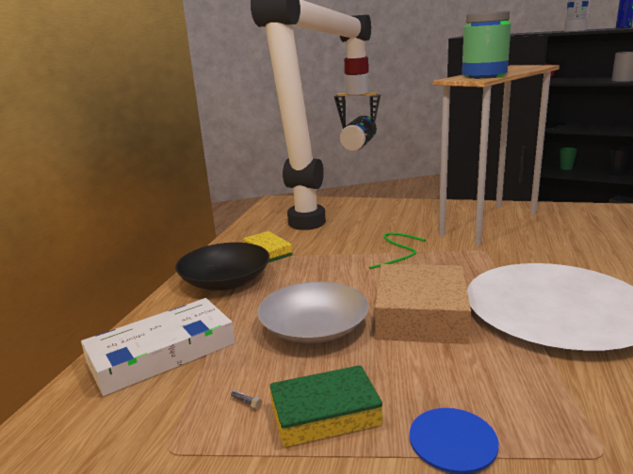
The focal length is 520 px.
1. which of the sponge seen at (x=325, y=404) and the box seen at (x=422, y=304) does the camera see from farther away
The box is further.
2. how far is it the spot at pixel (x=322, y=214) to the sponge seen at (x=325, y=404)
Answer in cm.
approx 60.7 cm
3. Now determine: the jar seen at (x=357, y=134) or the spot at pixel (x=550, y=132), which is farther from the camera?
The spot at pixel (x=550, y=132) sits farther back.
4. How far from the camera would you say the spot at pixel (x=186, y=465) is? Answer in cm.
52.1 cm or so.
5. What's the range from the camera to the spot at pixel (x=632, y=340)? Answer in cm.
It's roughly 64.7 cm from the lens.
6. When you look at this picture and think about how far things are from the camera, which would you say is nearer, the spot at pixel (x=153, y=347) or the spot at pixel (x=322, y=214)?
Pretty sure it's the spot at pixel (x=153, y=347).
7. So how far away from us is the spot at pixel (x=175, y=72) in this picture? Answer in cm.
Somewhere near 122.0 cm.
